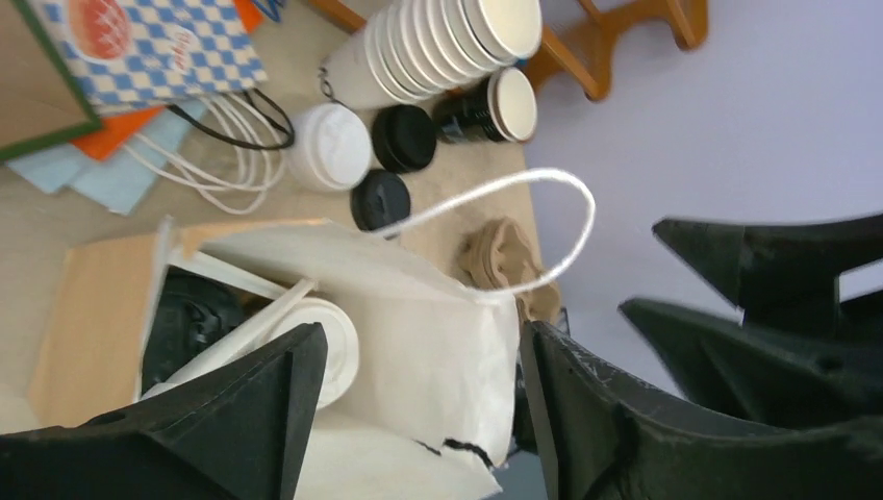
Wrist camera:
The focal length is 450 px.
Of the white-lidded cup near <329, 160> and the black cup near <464, 111>, nearest the camera position is the white-lidded cup.
The breadth of the white-lidded cup near <329, 160> is about 8.7 centimeters.
